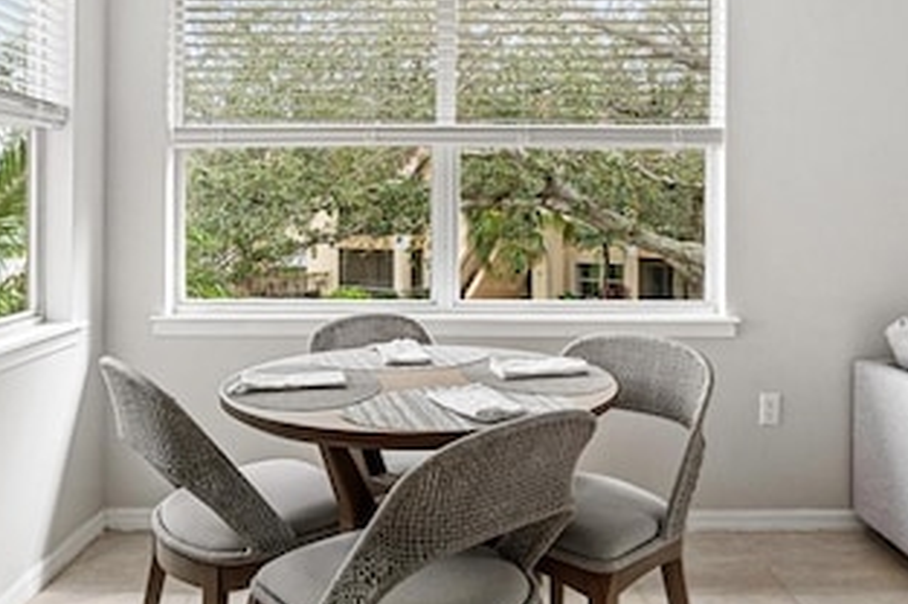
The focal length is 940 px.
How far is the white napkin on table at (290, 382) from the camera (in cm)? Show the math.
Endpoints: (236, 382), (347, 379)
True size ~ 25.2 cm
Size in pixels = sqrt((347 - 236)**2 + (382 - 379)**2) = 111 px
Depth = focal length * true size / size in pixels = 940 * 25.2 / 111 = 213.4 cm
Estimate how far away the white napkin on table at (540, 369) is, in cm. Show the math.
Endpoints: (492, 371), (589, 366)
True size ~ 23.4 cm
Size in pixels = sqrt((589 - 492)**2 + (371 - 366)**2) = 97 px
Depth = focal length * true size / size in pixels = 940 * 23.4 / 97 = 226.8 cm
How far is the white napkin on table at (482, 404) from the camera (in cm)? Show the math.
Endpoints: (427, 392), (525, 414)
True size ~ 20.9 cm
Size in pixels = sqrt((525 - 427)**2 + (414 - 392)**2) = 100 px
Depth = focal length * true size / size in pixels = 940 * 20.9 / 100 = 196.5 cm
